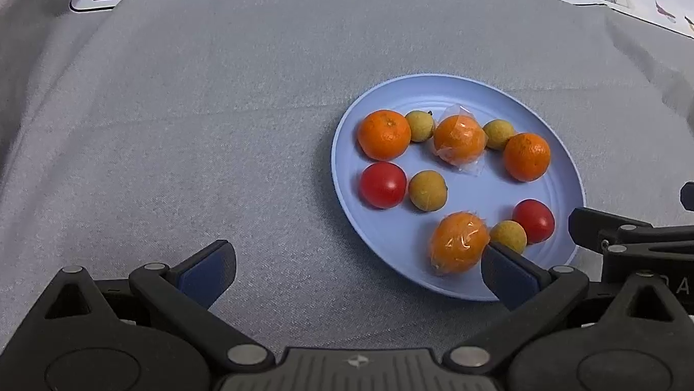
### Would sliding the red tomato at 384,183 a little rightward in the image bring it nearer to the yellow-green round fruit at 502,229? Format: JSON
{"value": "yes"}

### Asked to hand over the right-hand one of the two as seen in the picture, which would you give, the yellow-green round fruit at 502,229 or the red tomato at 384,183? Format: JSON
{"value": "the yellow-green round fruit"}

